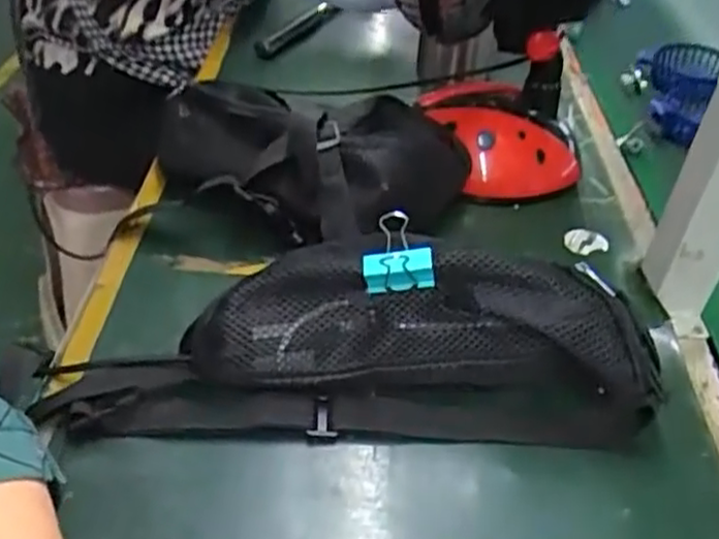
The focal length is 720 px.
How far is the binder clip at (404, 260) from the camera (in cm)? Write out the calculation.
Edge pixels: (397, 210), (397, 292)
Actual size: about 4.9 cm
Size in pixels = 292 - 210 = 82 px
Distance from the camera = focal length * actual size / size in pixels = 720 * 4.9 / 82 = 43.0 cm
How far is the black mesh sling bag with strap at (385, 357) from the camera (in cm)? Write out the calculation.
Edge pixels: (47, 369), (658, 381)
Actual size: about 36.3 cm
Size in pixels = sqrt((658 - 47)^2 + (381 - 369)^2) = 611 px
Distance from the camera = focal length * actual size / size in pixels = 720 * 36.3 / 611 = 42.8 cm
